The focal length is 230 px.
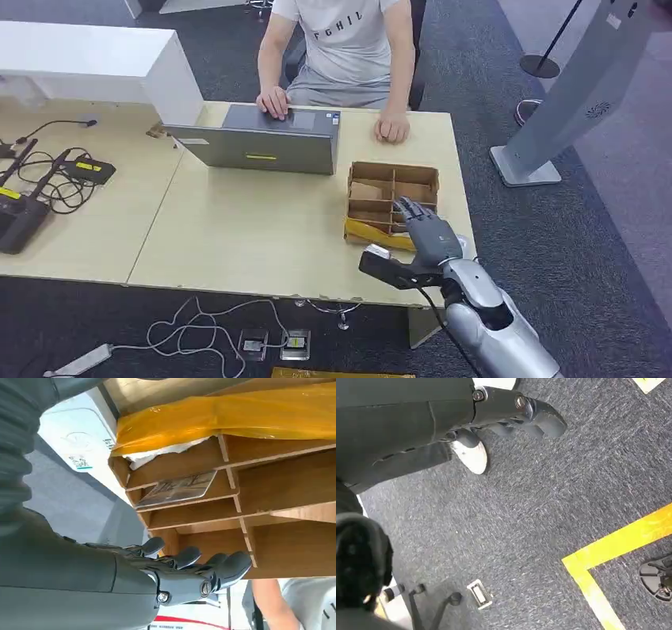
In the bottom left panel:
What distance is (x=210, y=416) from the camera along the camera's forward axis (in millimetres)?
172

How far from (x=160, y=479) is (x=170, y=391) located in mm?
90

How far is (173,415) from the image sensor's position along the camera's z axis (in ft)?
0.64

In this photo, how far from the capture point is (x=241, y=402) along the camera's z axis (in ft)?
0.55

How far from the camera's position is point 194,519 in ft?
0.74

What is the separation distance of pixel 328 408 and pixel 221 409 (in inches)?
2.92

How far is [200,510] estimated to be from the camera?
228 millimetres

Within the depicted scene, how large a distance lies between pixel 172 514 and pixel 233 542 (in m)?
0.09

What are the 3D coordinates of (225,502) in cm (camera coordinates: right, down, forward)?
(5.6, -0.1, 21.9)

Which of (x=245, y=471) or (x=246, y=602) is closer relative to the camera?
(x=245, y=471)

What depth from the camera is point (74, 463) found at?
0.28 meters

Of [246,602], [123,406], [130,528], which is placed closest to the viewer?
[123,406]

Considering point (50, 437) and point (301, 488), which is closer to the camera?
point (301, 488)

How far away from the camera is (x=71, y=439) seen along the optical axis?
0.813ft

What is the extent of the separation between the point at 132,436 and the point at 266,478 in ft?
0.43

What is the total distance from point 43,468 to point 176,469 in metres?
1.76

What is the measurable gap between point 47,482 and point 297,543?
1962mm

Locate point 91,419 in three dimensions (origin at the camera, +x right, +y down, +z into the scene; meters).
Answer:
(-0.073, -0.081, 0.223)

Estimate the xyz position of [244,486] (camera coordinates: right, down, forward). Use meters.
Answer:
(0.074, -0.017, 0.217)

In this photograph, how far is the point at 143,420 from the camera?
0.702 feet

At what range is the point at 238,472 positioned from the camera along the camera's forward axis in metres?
0.23

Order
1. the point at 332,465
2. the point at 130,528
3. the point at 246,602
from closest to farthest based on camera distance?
the point at 332,465
the point at 130,528
the point at 246,602

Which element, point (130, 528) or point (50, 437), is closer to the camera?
point (50, 437)
